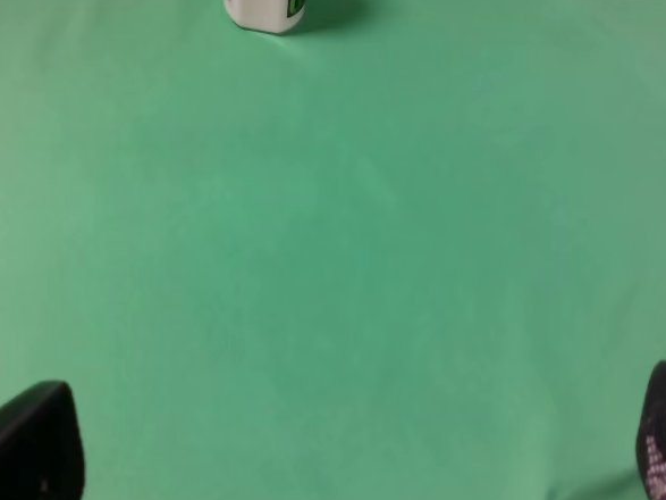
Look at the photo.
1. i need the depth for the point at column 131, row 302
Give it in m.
0.368
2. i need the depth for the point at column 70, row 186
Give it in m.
0.399
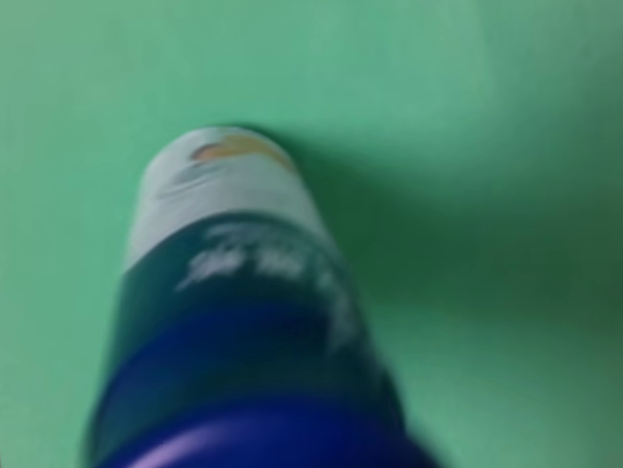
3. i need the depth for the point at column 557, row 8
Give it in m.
0.255
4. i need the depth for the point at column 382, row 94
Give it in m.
0.254
